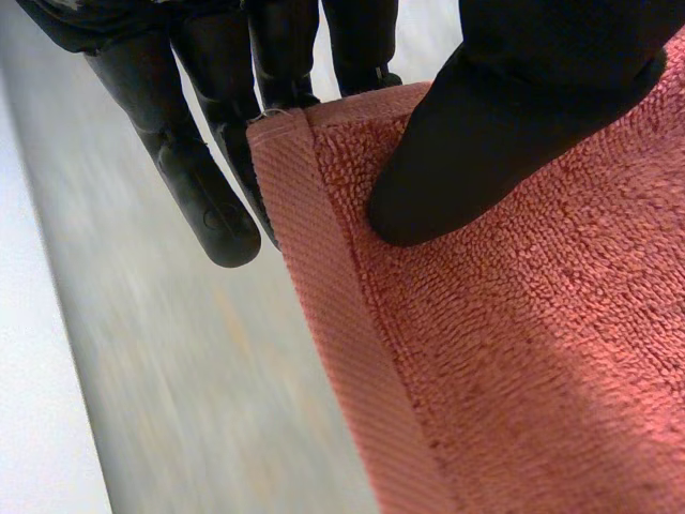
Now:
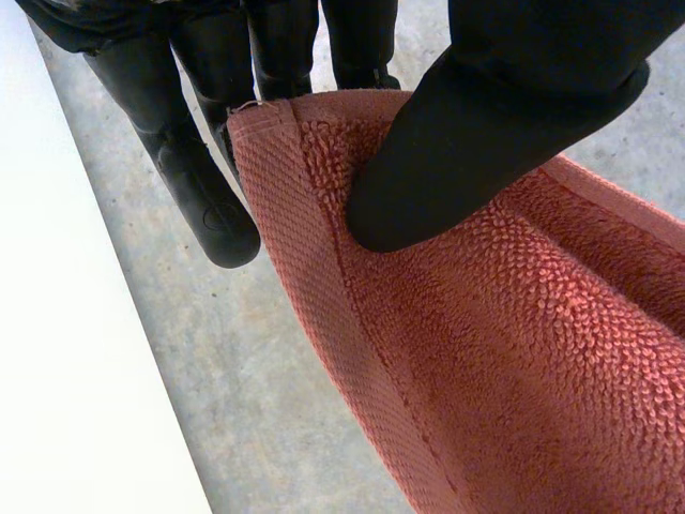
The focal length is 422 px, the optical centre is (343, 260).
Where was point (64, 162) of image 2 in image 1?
[34, 303]
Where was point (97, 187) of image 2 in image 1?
[74, 328]
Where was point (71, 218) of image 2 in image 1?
[28, 374]
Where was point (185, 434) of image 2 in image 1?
out of view
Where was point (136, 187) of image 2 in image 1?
[118, 325]
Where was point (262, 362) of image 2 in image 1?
out of view
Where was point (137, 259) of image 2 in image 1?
[114, 415]
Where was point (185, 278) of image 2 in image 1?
[171, 437]
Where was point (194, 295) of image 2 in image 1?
[181, 458]
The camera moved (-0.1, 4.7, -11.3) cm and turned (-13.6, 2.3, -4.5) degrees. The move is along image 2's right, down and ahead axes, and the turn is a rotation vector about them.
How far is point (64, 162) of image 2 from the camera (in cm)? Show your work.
Match in image 1: (34, 303)
Lens distortion: small
Corrected for the turn = (34, 303) rotated by (13.6, -2.3, 4.5) degrees = (5, 176)
Parallax in x = 5 - 64 = -59 px
Pixels from centre = 5 - 343 = -338 px
Depth = (focal length * move right - pixels from centre * move ahead) / parallax = (422 * (-0.1) - (-338) * (-11.3)) / (-59) = (-42.2 - 3819.4) / (-59) = -3861.6 / (-59) = 65.5 cm
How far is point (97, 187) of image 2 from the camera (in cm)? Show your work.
Match in image 1: (74, 328)
Lens distortion: small
Corrected for the turn = (74, 328) rotated by (13.6, -2.3, 4.5) degrees = (50, 205)
Parallax in x = 50 - 97 = -47 px
Pixels from centre = 50 - 343 = -293 px
Depth = (focal length * move right - pixels from centre * move ahead) / parallax = (422 * (-0.1) - (-293) * (-11.3)) / (-47) = (-42.2 - 3310.9) / (-47) = -3353.1 / (-47) = 71.3 cm
